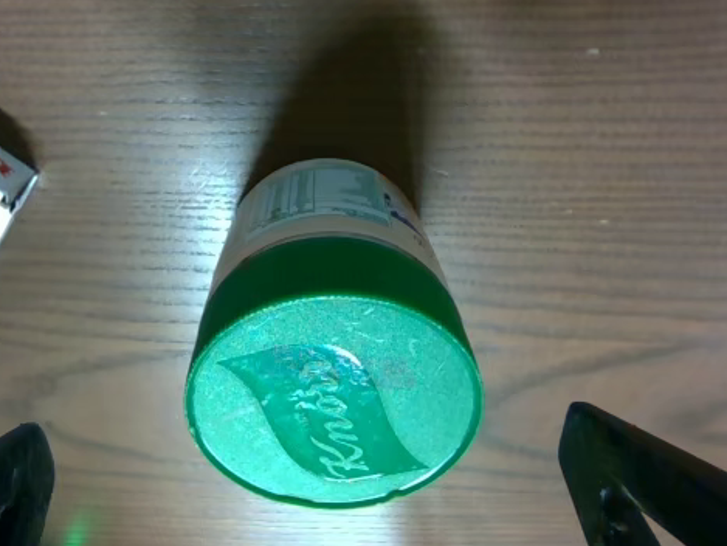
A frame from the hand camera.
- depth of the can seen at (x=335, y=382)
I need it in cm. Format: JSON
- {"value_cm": 10.5}
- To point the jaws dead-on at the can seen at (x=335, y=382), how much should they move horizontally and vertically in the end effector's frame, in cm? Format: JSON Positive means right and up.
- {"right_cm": 0.9, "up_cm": 0.7}
